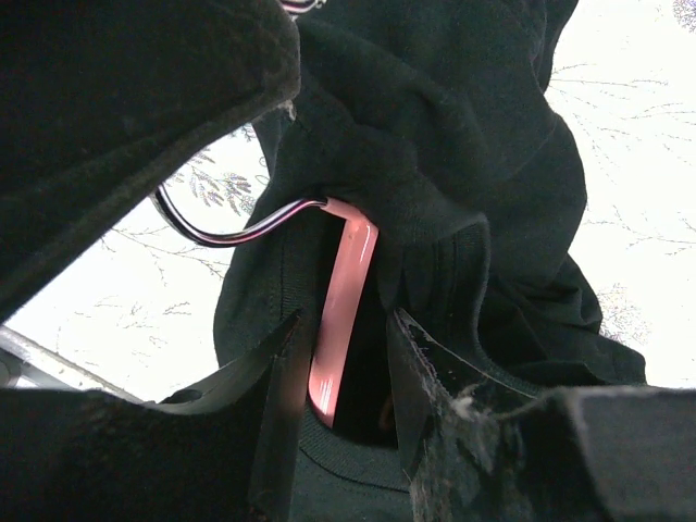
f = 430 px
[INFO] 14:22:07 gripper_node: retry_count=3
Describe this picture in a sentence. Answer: A shiny pinkish-red object with thin wires coming from one end lies on rumpled black fabric, over a white cloth with a printed plant pattern, with dark gripper parts at the edges.
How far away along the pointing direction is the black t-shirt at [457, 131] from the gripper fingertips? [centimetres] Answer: about 4.6 centimetres
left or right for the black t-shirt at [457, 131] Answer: right
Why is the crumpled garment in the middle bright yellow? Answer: It's black, not yellow.
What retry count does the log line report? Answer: The log line reports a retry count of 3.
